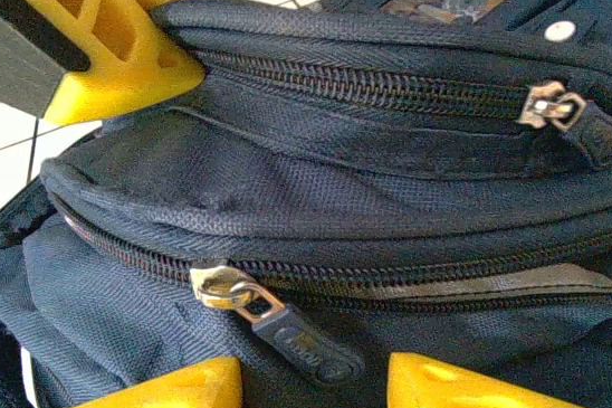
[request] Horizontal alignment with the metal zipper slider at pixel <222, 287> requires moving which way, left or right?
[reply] From what I can see, left.
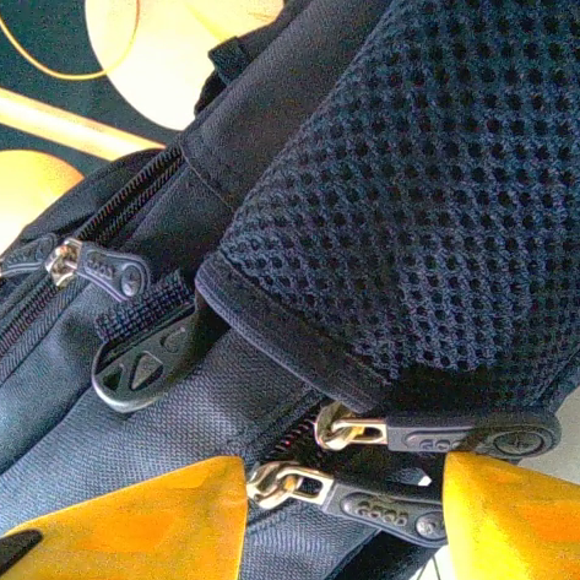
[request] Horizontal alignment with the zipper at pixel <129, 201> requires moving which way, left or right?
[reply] From what I can see, left.
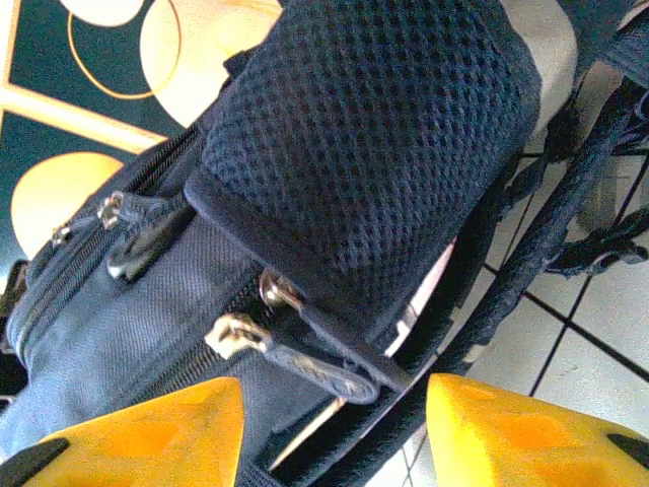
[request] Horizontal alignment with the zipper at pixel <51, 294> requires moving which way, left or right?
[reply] From what I can see, left.
